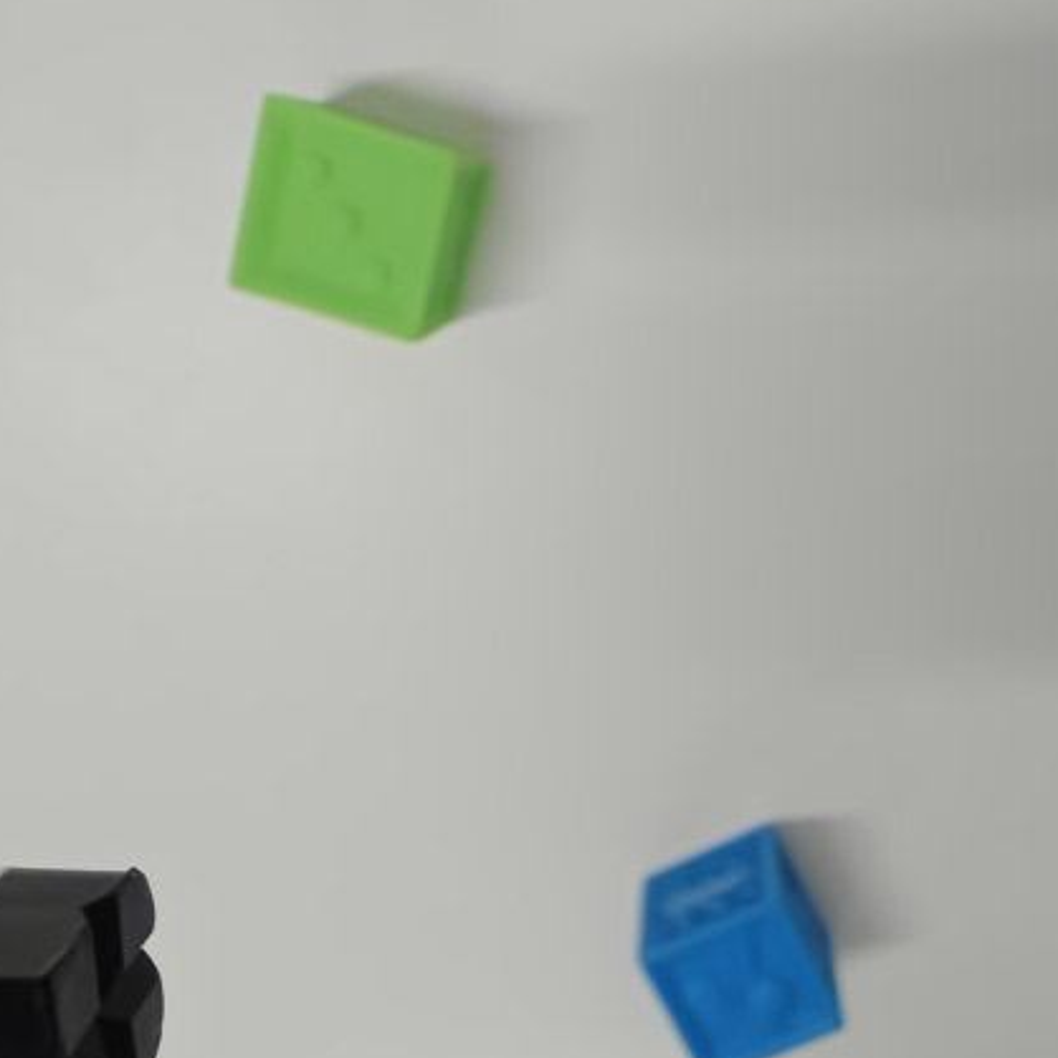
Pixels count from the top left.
- How broad is the green cube (millimeters)? Digits only.
= 67
- Camera-to-green cube range (millimeters)? Digits only.
= 357
- If you stretched a string from the green cube near x=355, y=216 straight to the white table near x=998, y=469, how long would it be (millimeters)? Digits only.
= 218
- Looking at this photo, what's the depth of the white table (millimeters)? Digits only.
= 428
